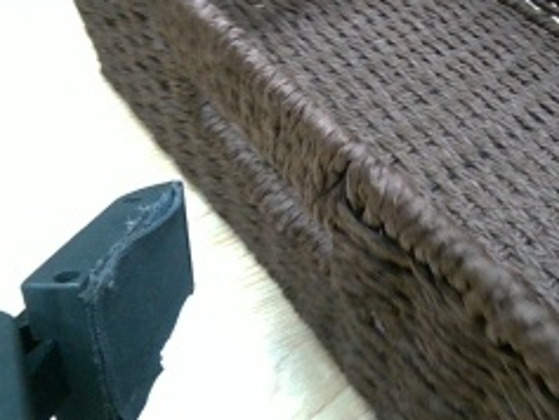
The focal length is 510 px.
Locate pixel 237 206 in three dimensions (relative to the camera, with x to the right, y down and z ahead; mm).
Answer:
(-17, -1, 218)

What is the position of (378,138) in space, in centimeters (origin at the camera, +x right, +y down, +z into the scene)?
(5.2, -3.7, 26.2)

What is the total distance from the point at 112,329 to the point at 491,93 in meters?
0.26

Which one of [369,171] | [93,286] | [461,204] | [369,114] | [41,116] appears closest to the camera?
[93,286]

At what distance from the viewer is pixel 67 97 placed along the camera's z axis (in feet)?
1.01

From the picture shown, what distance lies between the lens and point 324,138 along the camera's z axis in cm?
12.5

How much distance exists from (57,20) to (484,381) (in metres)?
0.35

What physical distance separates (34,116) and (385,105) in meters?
0.19

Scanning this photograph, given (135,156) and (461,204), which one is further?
(135,156)

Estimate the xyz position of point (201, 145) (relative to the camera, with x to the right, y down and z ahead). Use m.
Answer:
(-0.032, -0.027, 0.220)

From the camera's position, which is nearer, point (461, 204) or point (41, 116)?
point (461, 204)

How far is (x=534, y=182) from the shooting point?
0.776 ft

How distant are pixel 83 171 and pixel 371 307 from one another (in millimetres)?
183

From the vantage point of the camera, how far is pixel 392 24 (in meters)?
0.32

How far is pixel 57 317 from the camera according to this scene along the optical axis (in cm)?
7.1

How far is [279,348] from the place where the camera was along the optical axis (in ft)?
0.67

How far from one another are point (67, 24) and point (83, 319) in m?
0.33

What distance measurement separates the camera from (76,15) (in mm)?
361

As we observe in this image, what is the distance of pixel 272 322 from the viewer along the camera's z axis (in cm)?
21.1

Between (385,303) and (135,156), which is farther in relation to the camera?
(135,156)

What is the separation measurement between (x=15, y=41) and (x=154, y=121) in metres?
0.14

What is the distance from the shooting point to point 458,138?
258 millimetres

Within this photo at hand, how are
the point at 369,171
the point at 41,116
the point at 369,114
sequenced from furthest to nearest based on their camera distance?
the point at 41,116 > the point at 369,114 > the point at 369,171
